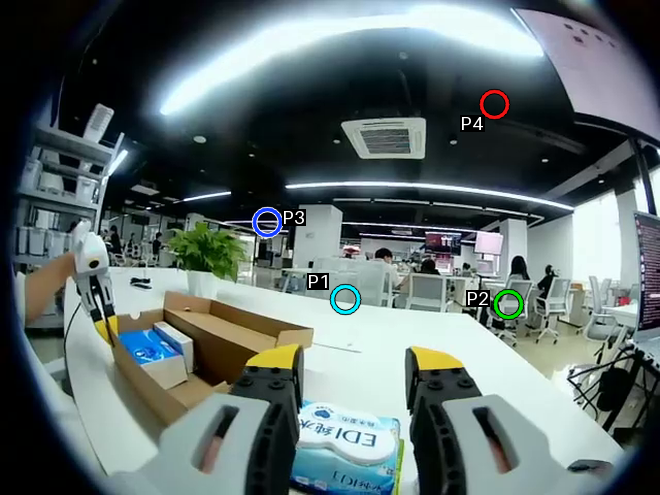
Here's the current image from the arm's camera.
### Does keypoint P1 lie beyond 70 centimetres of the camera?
yes

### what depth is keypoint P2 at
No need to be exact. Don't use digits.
two hundred twenty-six centimetres

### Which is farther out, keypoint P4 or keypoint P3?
keypoint P3

